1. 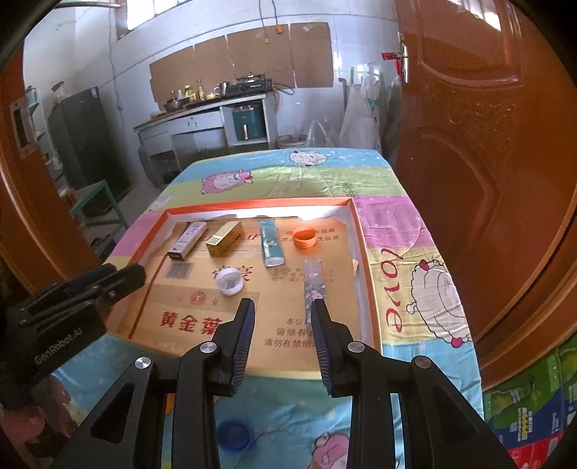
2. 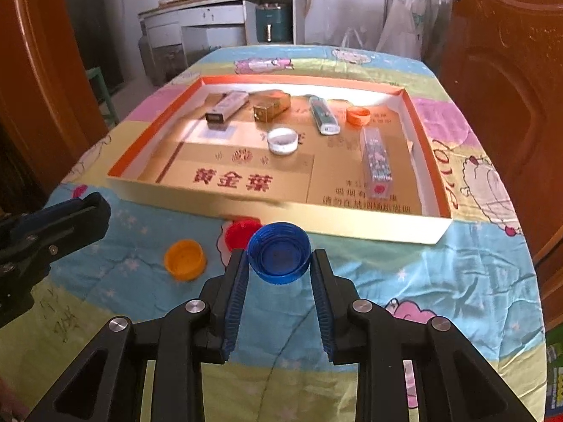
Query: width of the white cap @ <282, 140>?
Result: roughly 31 millimetres
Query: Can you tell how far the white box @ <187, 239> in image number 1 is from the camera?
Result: roughly 293 millimetres
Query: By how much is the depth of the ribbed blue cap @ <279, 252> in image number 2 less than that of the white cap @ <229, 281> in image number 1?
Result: 106 millimetres
